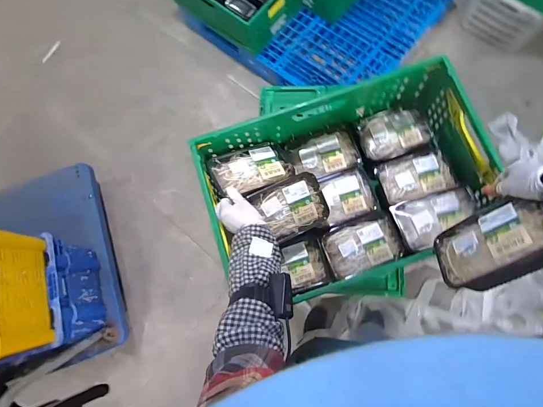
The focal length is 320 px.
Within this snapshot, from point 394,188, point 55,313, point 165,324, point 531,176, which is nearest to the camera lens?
point 531,176

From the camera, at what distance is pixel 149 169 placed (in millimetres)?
1833

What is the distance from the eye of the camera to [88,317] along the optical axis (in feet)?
4.318

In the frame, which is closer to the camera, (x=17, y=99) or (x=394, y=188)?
(x=394, y=188)

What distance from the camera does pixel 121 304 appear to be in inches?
60.79

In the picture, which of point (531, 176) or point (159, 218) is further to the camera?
point (159, 218)

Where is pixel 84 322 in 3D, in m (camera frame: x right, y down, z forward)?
(-0.729, 0.469, 1.289)

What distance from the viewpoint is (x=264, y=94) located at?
1003 millimetres

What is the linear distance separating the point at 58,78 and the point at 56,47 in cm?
22.9

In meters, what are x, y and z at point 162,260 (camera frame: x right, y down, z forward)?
(-0.555, 0.292, 1.669)

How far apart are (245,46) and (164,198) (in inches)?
38.13

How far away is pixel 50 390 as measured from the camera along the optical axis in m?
1.449

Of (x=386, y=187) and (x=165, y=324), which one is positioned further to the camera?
(x=165, y=324)

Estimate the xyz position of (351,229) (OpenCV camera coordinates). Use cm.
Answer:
(20.1, 6.6, 77.9)

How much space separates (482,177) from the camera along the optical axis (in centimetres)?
68.9

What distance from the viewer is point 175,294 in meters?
1.623

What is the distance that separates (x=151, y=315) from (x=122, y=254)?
0.365 meters

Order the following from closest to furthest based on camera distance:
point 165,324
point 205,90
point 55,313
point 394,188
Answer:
point 394,188
point 55,313
point 165,324
point 205,90

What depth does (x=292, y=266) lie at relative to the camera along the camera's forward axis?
77.4 cm

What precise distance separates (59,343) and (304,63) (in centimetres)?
173.4

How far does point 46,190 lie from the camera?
5.376 ft

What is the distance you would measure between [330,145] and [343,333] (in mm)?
1069

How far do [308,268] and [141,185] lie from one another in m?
1.351
